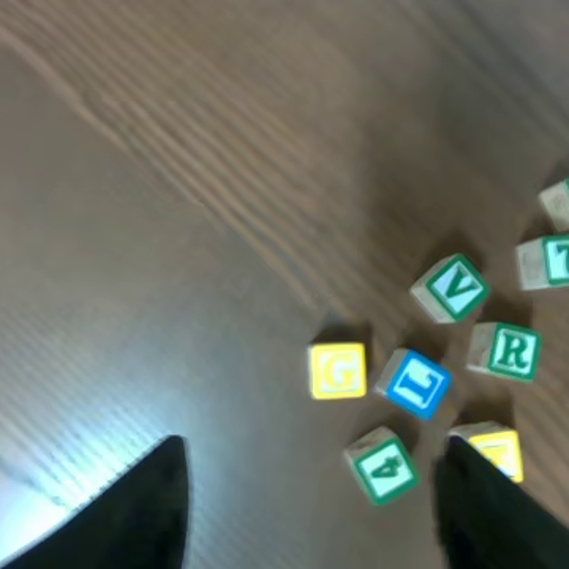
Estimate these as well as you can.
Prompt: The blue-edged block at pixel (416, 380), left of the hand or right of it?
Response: Right.

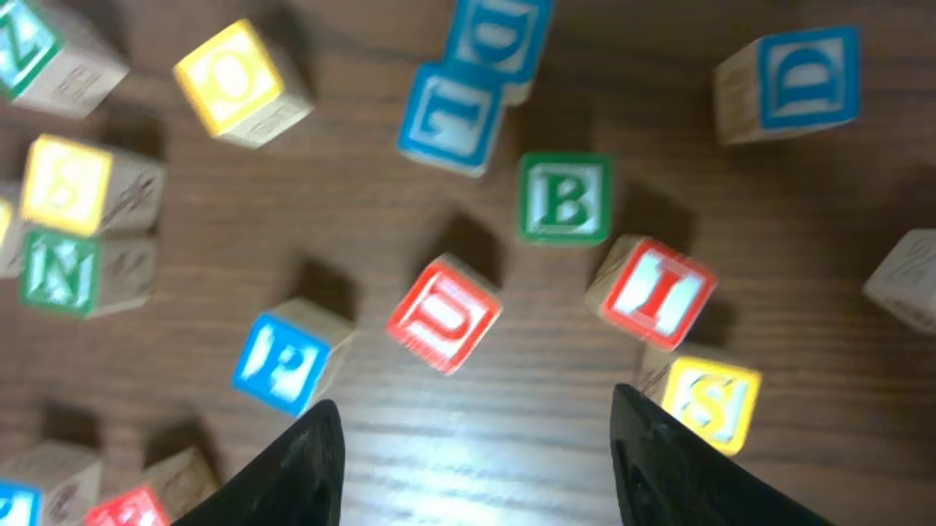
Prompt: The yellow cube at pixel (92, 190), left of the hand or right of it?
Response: Left.

